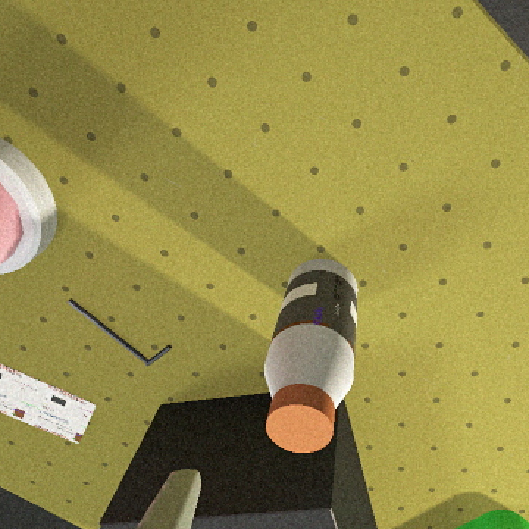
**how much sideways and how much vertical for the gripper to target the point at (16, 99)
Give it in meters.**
Move 0.194 meters left and 0.055 meters up to align with the point at (16, 99).

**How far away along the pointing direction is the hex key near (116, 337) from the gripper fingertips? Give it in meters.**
That'd be 0.196 meters.

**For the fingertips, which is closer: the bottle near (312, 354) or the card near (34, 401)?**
the bottle

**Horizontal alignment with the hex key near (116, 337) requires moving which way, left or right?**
Left, judging by the image.

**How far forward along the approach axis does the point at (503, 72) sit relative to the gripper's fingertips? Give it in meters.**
0.187 meters along the approach axis.

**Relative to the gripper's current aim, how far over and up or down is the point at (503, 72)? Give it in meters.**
Approximately 0.070 meters right and 0.071 meters up.

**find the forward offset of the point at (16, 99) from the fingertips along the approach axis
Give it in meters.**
Close to 0.199 meters.

